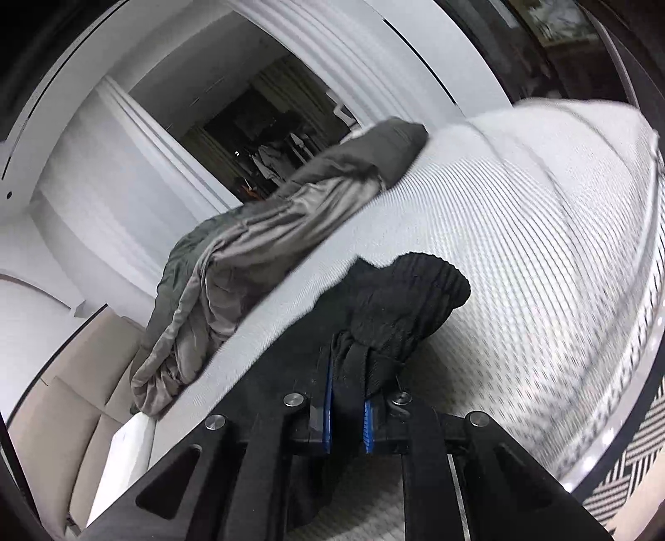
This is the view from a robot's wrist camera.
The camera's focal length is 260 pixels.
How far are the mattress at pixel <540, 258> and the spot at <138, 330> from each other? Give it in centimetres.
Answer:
256.8 centimetres
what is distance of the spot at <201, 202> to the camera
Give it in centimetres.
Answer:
164.1 centimetres
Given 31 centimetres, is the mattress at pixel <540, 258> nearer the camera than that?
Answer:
yes
